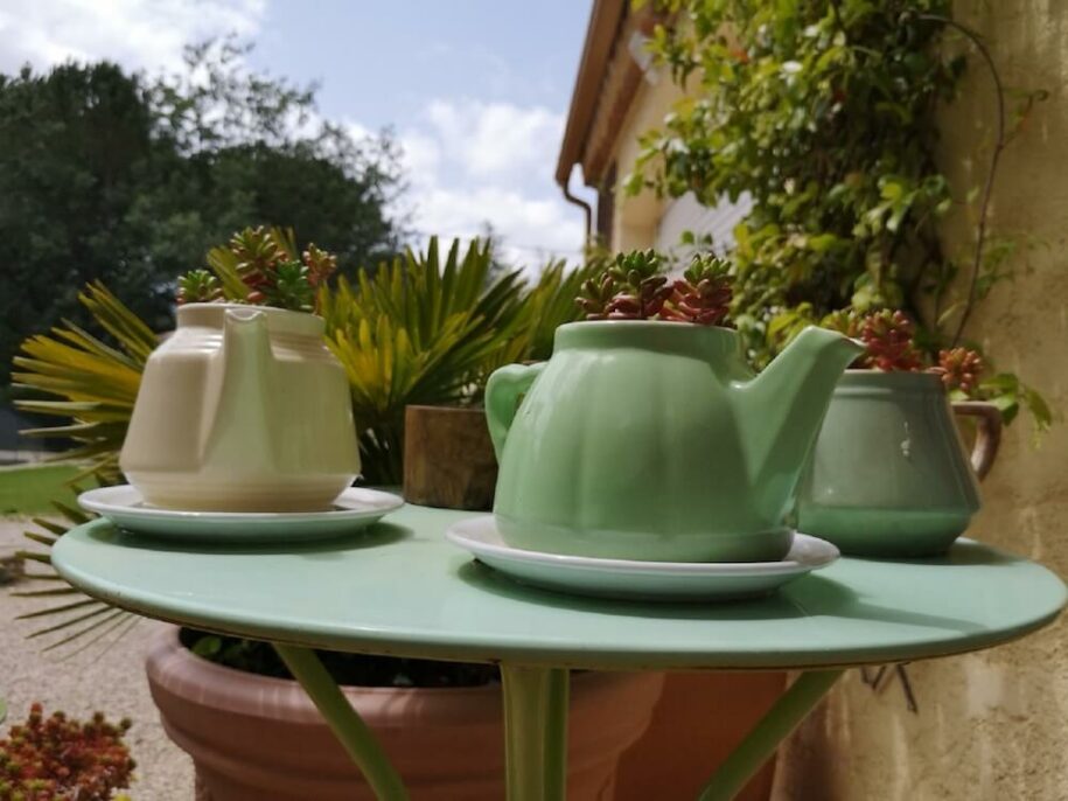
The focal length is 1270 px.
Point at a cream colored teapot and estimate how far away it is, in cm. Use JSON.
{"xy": [243, 413], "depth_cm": 66.9}
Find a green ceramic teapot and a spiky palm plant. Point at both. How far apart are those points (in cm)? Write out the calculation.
Green ceramic teapot: pixel (657, 443), depth ≈ 56.5 cm
Spiky palm plant: pixel (370, 341), depth ≈ 102.5 cm
Difference in the image plane ≈ 19.8 cm
Depth difference = 102.5 − 56.5 = 46.0 cm
Distance = √(difference in the image plane² + depth difference²) = √(19.8² + 46.0²) = 50.1 cm
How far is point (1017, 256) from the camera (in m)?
1.204
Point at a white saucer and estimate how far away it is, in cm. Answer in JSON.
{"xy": [641, 571], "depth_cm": 53.4}
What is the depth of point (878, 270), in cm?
133.6
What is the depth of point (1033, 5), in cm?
119.2
